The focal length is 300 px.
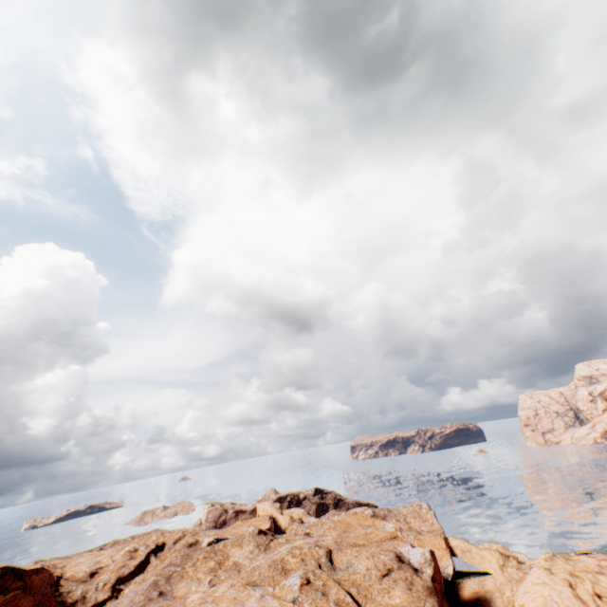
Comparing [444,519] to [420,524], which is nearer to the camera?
[420,524]

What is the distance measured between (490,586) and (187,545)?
47.1m

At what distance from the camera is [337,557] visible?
38.7 metres

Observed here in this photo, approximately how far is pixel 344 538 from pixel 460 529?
142 feet

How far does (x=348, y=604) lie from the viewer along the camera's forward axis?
29.6 m

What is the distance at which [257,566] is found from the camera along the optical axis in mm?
42094

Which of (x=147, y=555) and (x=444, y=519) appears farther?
(x=444, y=519)

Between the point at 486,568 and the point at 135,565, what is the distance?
58.2 metres

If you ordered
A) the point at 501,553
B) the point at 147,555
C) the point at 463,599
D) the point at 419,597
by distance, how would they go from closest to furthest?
1. the point at 419,597
2. the point at 463,599
3. the point at 501,553
4. the point at 147,555

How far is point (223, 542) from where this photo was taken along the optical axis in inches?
2079

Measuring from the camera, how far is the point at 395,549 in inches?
1443

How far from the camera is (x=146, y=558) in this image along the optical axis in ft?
180

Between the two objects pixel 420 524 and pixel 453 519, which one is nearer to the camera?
pixel 420 524

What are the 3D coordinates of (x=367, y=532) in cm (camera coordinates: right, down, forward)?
(997, 3568, 4728)

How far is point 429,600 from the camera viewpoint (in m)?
29.6

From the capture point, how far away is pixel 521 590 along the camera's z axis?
82.8ft

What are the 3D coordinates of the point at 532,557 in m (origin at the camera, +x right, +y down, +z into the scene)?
(41.01, 45.43, 54.34)

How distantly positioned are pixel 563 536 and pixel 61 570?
95246 mm

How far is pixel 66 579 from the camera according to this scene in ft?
157

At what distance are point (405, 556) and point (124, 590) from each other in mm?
43916

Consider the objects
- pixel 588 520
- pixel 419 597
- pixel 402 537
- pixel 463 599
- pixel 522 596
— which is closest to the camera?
pixel 522 596

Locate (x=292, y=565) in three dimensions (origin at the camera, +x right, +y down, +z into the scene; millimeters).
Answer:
(-1318, 31700, 36688)

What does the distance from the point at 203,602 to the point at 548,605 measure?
32.0m
